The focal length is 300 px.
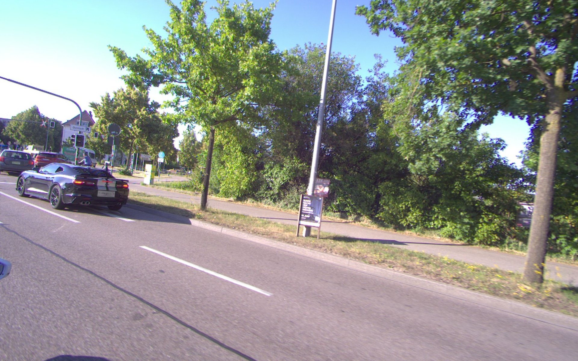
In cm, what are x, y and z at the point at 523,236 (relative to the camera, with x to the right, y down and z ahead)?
(800, 160, 1022)

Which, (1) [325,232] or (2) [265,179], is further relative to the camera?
(2) [265,179]

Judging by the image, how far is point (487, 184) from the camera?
35.4 ft

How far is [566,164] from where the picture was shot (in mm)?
7537

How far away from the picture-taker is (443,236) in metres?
11.2

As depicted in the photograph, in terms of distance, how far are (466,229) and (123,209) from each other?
465 inches

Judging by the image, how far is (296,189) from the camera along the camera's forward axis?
15339 mm

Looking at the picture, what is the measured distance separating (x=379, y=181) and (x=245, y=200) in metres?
7.42

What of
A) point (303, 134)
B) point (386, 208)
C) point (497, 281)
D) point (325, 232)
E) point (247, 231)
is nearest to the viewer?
point (497, 281)

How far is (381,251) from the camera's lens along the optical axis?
8.18m

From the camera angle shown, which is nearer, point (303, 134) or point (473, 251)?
point (473, 251)

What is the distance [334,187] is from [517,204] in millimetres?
6996

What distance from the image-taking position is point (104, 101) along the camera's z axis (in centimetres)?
3045

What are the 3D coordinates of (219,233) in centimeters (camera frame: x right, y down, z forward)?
(-208, 126, 869)

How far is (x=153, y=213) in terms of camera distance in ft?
35.0

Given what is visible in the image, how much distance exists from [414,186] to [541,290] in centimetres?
601

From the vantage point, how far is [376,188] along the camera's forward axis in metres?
13.4

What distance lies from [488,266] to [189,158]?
53.8 metres

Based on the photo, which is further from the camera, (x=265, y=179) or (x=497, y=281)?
(x=265, y=179)

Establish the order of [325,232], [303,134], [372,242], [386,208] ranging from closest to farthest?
[372,242]
[325,232]
[386,208]
[303,134]

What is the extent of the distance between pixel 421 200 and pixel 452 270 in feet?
16.5

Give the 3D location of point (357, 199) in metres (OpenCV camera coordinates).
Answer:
(3.02, 0.46, 13.28)

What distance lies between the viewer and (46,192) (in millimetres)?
10967
